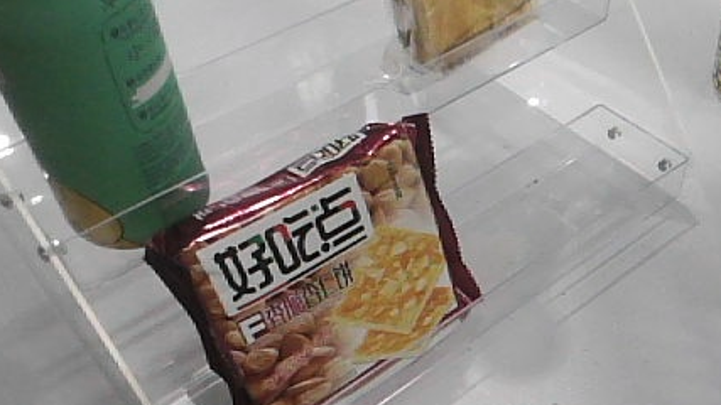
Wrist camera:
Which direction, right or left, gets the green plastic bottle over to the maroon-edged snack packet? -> right
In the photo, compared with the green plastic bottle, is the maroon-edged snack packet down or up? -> down
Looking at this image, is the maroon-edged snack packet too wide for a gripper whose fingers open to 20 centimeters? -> no
